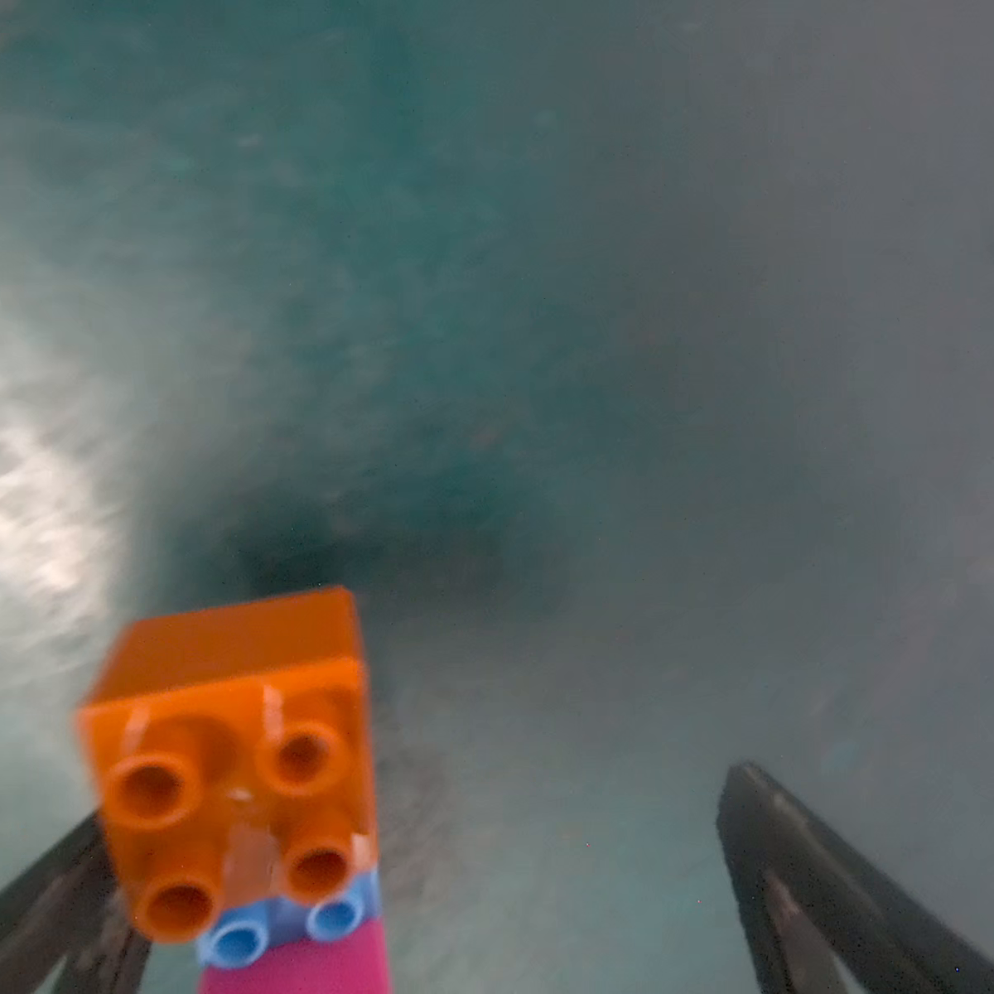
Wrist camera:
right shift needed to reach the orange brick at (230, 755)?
no

